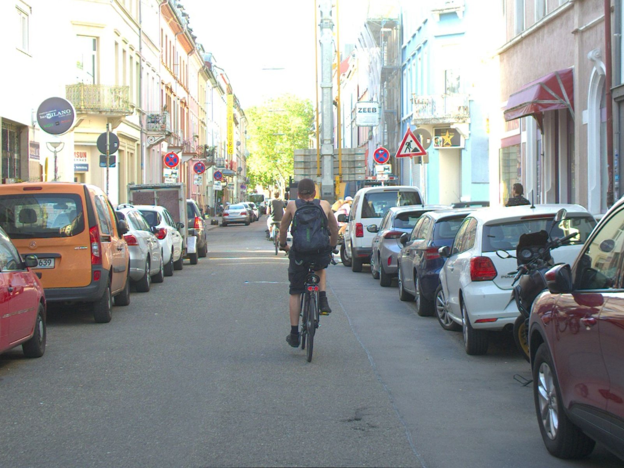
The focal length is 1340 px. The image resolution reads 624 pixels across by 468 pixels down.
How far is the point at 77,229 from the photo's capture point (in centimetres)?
1658

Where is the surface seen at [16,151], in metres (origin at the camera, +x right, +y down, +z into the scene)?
(-6.94, -1.92, 31.34)

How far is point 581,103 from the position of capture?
82.1 feet

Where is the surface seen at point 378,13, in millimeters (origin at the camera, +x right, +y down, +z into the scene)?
(2997, -9953, 60552)

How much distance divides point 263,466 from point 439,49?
44.3m

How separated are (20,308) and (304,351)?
11.0 ft

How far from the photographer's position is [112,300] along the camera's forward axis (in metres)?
16.7

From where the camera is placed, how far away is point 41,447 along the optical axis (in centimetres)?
860

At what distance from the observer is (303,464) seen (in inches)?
314

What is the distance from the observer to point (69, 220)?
54.7ft

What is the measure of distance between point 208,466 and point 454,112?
42.8 metres

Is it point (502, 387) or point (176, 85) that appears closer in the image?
point (502, 387)

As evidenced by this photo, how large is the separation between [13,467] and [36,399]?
277 cm

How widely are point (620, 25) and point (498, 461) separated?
49.2 feet

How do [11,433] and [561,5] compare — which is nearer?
[11,433]

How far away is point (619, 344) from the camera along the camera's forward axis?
6.43m

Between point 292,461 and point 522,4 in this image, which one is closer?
point 292,461

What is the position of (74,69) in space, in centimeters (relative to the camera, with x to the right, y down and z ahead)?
(-863, -594, 4857)

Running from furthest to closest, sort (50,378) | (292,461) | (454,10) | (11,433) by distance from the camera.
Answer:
(454,10) → (50,378) → (11,433) → (292,461)

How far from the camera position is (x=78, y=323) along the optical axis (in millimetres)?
17292

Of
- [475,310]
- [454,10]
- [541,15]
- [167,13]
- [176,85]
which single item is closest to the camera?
[475,310]

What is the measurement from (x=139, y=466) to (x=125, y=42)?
144ft

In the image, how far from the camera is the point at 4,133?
29.0m
